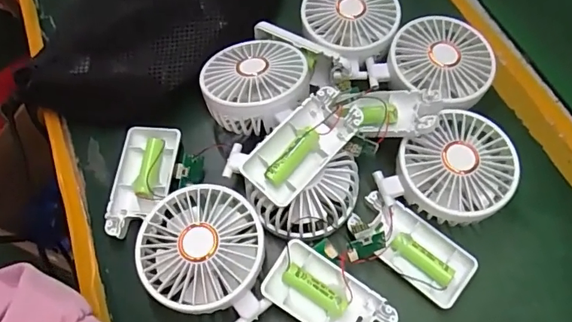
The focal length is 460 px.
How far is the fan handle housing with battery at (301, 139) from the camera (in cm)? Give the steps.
Edges: (263, 194), (353, 104)
True span ≈ 9.4 cm
Apparent span = sqrt((353 - 263)^2 + (194 - 104)^2) = 127 px
Distance from the camera = focal length * true span / apparent span = 460 * 9.4 / 127 = 34.0 cm
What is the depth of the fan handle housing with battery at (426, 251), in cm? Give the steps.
Edges: (364, 197), (470, 279)
True span ≈ 10.2 cm
Apparent span = sqrt((470 - 364)^2 + (279 - 197)^2) = 134 px
Distance from the camera = focal length * true span / apparent span = 460 * 10.2 / 134 = 35.0 cm
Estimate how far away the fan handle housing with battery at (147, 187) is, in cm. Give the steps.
Edges: (153, 127), (123, 239)
True span ≈ 9.5 cm
Apparent span = sqrt((153 - 123)^2 + (239 - 127)^2) = 116 px
Distance from the camera = focal length * true span / apparent span = 460 * 9.5 / 116 = 37.7 cm
